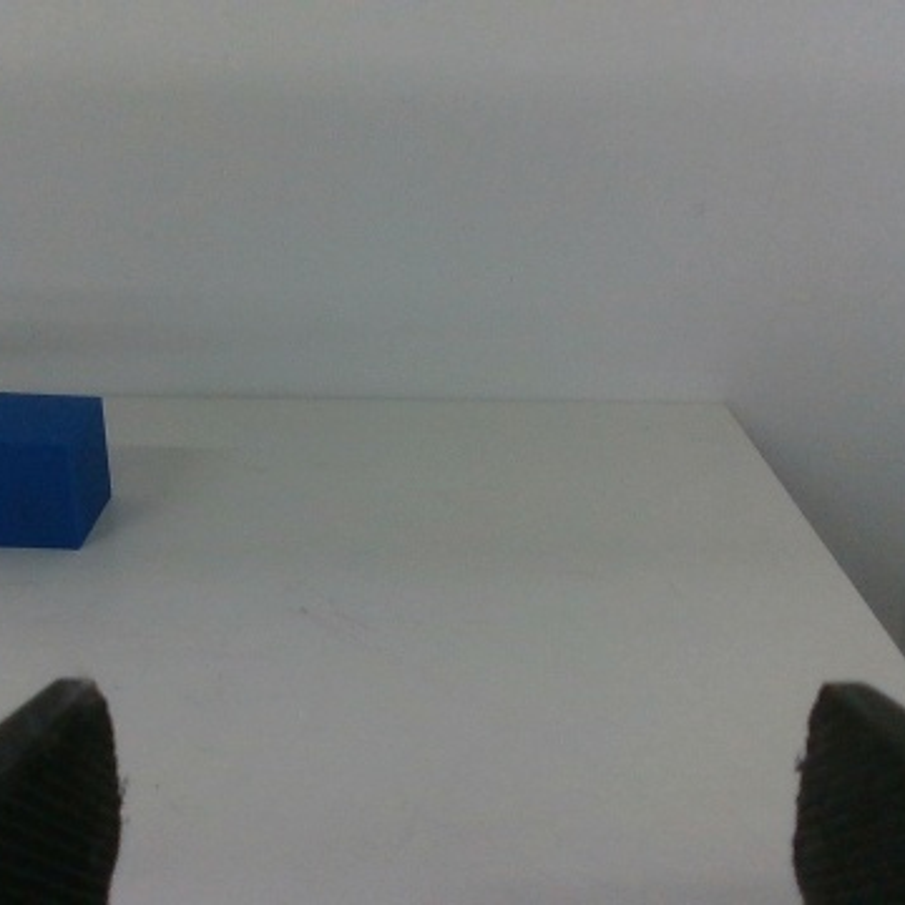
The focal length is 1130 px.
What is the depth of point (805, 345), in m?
0.655
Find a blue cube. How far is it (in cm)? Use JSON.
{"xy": [31, 471], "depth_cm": 48.0}
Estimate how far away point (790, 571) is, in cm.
49.3
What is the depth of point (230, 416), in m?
0.637
